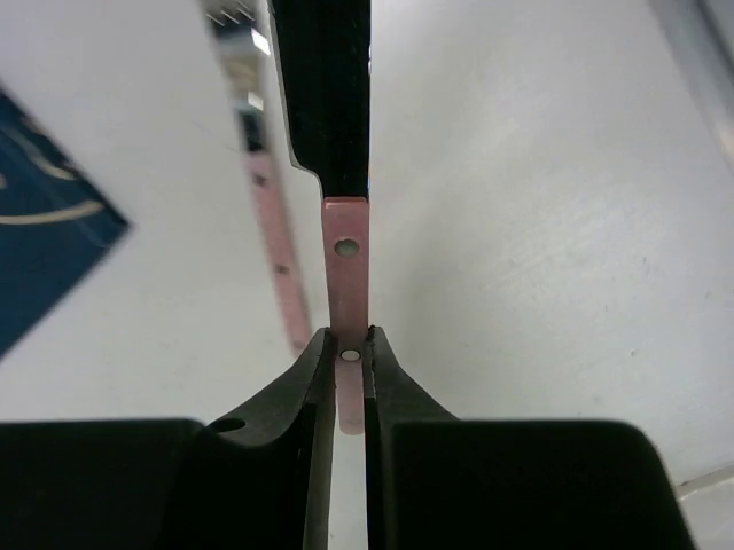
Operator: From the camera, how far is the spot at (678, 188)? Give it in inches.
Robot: 7.9 in
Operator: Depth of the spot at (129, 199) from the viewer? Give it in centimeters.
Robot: 23.8 cm
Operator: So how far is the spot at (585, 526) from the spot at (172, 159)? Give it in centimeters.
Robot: 24.0 cm
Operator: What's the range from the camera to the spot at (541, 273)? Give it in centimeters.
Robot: 22.6 cm
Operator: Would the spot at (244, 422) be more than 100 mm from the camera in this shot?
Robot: No
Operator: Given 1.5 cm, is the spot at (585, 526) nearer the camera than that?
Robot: No
